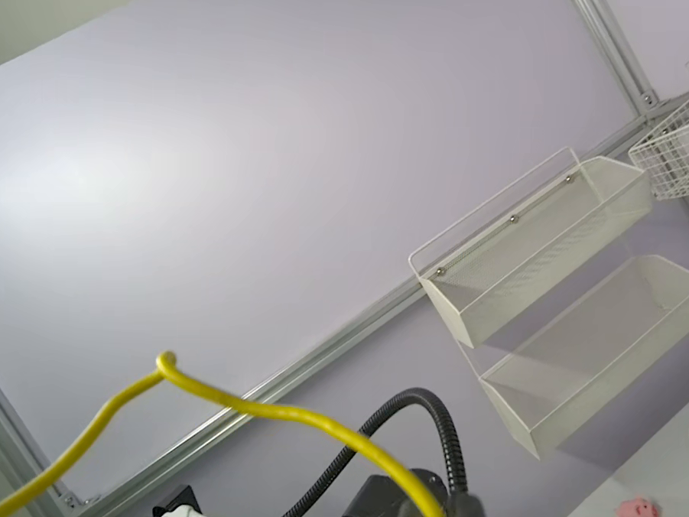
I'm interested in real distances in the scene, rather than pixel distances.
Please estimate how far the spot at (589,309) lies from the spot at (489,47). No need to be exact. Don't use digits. Forty-three centimetres.
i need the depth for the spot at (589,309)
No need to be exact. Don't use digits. Seventy-six centimetres.
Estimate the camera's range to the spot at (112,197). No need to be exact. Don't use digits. Seventy-six centimetres.
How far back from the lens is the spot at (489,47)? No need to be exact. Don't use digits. Seventy-nine centimetres.
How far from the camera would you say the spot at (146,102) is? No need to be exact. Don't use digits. Seventy-seven centimetres.
